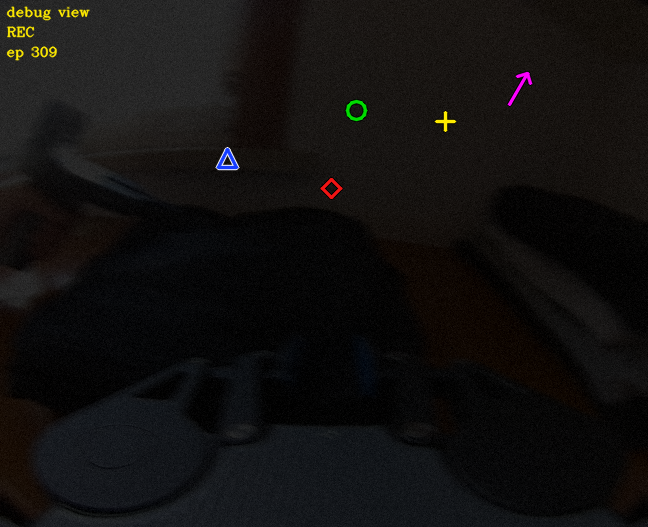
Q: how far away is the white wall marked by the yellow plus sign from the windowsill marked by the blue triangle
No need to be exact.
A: Roughly 33 centimetres
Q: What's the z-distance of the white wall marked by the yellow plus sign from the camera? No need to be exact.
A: Roughly 38 centimetres
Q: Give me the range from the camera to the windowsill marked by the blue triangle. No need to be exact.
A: Roughly 38 centimetres
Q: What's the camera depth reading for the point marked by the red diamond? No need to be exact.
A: Roughly 43 centimetres
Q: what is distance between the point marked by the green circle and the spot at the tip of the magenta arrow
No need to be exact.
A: Roughly 32 centimetres
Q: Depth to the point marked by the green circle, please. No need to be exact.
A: Roughly 38 centimetres
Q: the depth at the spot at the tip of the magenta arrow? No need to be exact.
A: Roughly 32 centimetres
